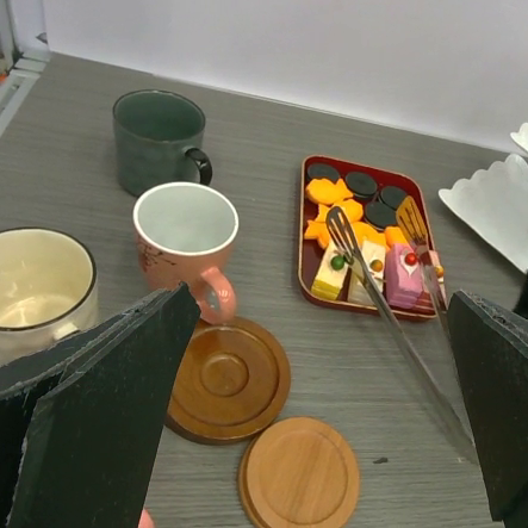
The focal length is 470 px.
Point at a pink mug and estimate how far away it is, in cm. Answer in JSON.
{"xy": [184, 219], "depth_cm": 41.5}
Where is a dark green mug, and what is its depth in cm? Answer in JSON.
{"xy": [157, 124], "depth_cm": 51.1}
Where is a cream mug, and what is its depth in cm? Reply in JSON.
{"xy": [23, 293], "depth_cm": 36.4}
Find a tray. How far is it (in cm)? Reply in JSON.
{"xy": [309, 249], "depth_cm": 52.5}
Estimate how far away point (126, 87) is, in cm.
63.0
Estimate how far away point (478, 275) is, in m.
0.587
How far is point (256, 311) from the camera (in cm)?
45.3
